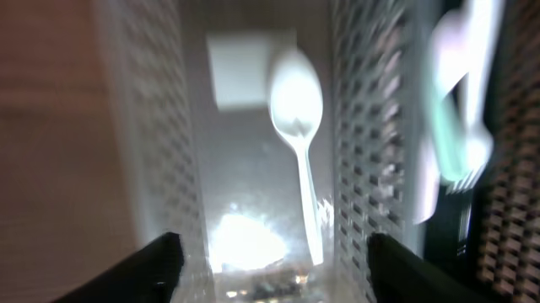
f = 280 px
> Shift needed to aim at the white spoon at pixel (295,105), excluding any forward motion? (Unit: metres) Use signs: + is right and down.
(0.018, -0.014)
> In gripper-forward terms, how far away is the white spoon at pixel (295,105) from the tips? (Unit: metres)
0.125
